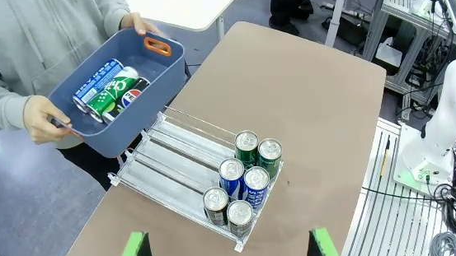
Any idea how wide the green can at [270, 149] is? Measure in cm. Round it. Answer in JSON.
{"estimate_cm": 5}
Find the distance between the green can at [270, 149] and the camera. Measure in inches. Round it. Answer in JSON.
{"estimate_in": 25}
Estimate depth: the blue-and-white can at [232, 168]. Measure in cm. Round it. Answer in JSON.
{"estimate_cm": 60}
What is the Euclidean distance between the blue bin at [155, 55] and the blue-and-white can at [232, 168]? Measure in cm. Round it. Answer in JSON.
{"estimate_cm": 34}
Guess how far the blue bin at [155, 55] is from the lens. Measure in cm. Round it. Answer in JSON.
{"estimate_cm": 69}
